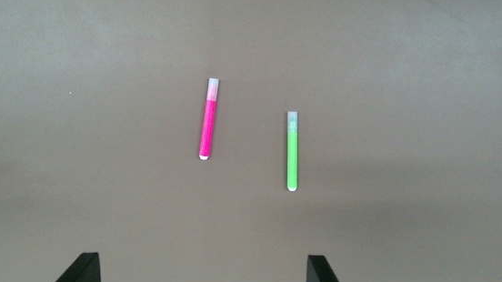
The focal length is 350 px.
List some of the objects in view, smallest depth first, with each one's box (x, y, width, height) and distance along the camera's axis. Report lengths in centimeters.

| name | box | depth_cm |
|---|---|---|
| green marker | [286, 111, 11, 80] | 57.6 |
| pink marker | [199, 78, 20, 82] | 57.6 |

